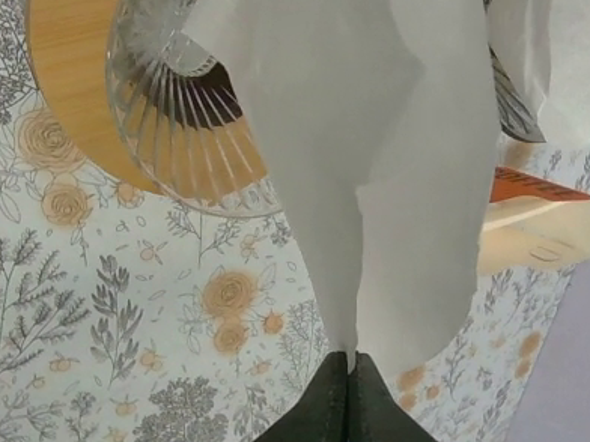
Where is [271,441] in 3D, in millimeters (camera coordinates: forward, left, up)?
(84, 3, -32)

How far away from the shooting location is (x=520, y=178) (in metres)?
0.495

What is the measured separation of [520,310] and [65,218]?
1.722 feet

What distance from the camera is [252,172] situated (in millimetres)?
267

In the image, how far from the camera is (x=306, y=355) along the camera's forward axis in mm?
538

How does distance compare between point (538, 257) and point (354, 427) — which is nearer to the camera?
point (354, 427)

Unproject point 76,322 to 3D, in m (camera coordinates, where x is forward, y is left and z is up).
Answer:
(0.416, 0.150, -0.071)

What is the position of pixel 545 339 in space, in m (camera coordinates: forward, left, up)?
(0.746, -0.333, -0.156)

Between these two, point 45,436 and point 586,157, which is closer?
point 45,436

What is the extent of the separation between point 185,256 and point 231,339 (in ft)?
0.300

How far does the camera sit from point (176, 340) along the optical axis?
463mm

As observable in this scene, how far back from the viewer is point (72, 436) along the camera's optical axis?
1.479ft

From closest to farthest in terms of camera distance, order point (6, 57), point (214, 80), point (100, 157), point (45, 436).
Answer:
1. point (100, 157)
2. point (214, 80)
3. point (6, 57)
4. point (45, 436)

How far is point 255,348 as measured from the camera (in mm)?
504

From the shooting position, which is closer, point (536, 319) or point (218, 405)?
point (218, 405)

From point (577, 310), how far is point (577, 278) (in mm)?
40

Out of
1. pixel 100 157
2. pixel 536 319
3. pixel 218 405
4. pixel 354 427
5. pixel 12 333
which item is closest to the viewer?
pixel 354 427

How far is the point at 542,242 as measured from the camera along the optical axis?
455 mm

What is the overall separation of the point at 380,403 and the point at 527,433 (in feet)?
2.593

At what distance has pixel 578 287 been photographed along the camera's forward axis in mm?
710

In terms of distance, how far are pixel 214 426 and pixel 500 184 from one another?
0.325 metres

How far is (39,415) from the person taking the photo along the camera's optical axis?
0.430 meters

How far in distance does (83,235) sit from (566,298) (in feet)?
1.945
